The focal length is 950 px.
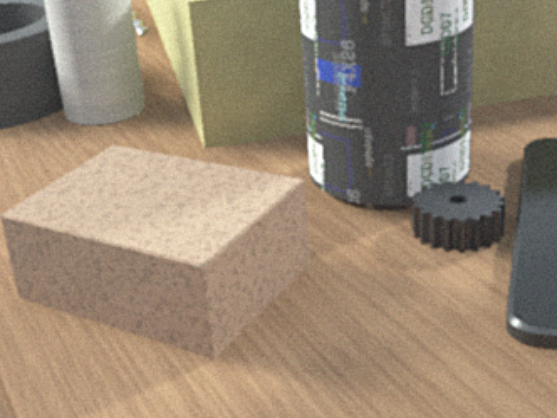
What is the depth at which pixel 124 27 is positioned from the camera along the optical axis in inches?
19.59

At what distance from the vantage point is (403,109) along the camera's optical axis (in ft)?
1.233

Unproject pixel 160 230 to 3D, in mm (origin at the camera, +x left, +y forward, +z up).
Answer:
(40, 323, -7)

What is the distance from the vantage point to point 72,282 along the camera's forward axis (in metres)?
0.338

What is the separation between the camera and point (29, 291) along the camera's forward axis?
354 millimetres

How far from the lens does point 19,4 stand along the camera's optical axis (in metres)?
0.574

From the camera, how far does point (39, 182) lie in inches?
17.84

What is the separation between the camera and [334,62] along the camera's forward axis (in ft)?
1.231

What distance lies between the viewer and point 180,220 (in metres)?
0.328

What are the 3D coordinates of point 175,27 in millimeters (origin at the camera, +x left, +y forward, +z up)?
(58, 528, 101)

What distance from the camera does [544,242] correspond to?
1.168 feet
